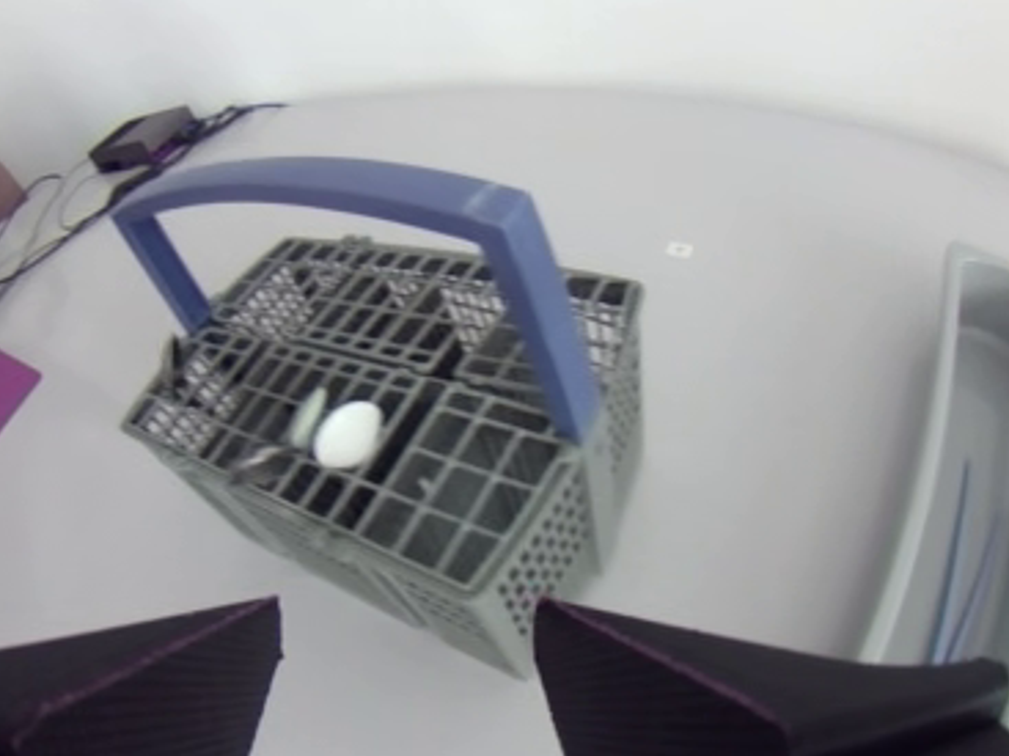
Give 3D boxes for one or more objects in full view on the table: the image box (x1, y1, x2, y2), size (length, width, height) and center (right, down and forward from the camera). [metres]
gray dishwasher cutlery basket: [115, 159, 641, 676]; [0.246, 0.154, 0.214]; [-0.073, 0.001, 0.273] m

